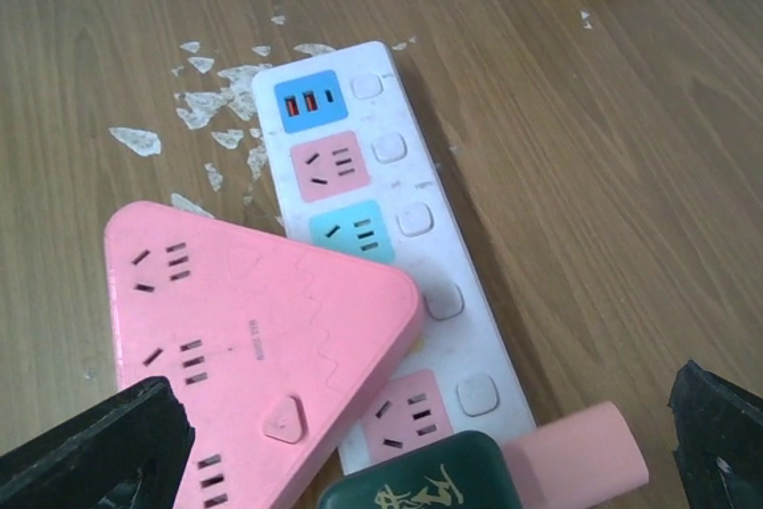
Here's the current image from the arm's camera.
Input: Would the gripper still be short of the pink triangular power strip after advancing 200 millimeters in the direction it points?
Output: No.
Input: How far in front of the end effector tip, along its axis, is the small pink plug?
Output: 41 millimeters.
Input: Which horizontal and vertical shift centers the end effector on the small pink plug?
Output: 47 millimeters to the right / 65 millimeters down.
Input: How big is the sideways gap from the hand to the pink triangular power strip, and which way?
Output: 57 millimeters to the left.
